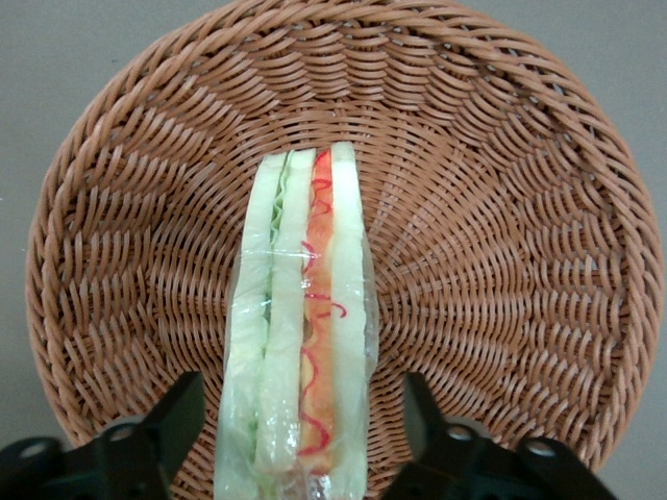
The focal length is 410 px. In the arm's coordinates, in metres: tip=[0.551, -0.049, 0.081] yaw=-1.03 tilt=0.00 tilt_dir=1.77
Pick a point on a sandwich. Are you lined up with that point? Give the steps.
Sandwich: pixel (302, 344)
Where the gripper would land: (306, 384)
Error right in the image ≈ 0.001 m
Error up in the image ≈ 0.025 m
Image right, in the arm's axes = (cos(yaw), sin(yaw)) = (cos(-1.03), sin(-1.03)) = (0.515, -0.857)
Image up, in the arm's axes = (-sin(yaw), cos(yaw)) = (0.857, 0.515)
Move = error right × image right + error up × image up = 0.001 × (0.515, -0.857) + 0.025 × (0.857, 0.515) = (0.022, 0.012) m
New position = tip + move = (0.551, -0.049) + (0.022, 0.012) = (0.573, -0.037) m
Length of the move = √(0.022² + 0.012²) = 0.025 m
Lined up (within 0.02 m)? 0.025 ≥ 0.02, so no
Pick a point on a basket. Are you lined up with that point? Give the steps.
Basket: pixel (500, 208)
Where the gripper would land: (306, 384)
Error right in the image ≈ 0.102 m
Error up in the image ≈ 0.066 m
Image right, in the arm's axes = (cos(yaw), sin(yaw)) = (cos(-1.03), sin(-1.03)) = (0.515, -0.857)
Image up, in the arm's axes = (-sin(yaw), cos(yaw)) = (0.857, 0.515)
Move = error right × image right + error up × image up = 0.102 × (0.515, -0.857) + 0.066 × (0.857, 0.515) = (0.109, -0.053) m
New position = tip + move = (0.551, -0.049) + (0.109, -0.053) = (0.660, -0.102) m
Length of the move = √(0.109² + (-0.053)²) = 0.121 m
Lined up (within 0.02 m)? 0.121 ≥ 0.02, so no
